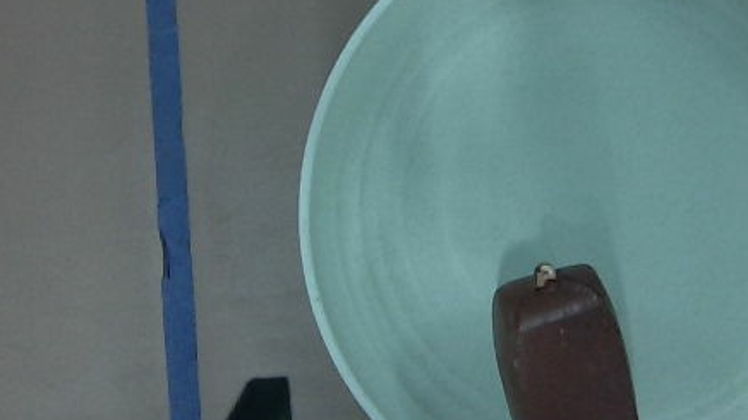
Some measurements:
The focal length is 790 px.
Prompt: Sideways distance, fingertips to the pale green plate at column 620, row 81, in cm?
Response: Right: 4.0 cm.

Prompt: Tell me how much farther the gripper must advance to line up with the pale green plate. Measure in cm.
Response: 11.6 cm.

Prompt: up or down, end-effector frame, gripper line to the pale green plate, how far
Measure in cm.
Response: Up: 5.5 cm.

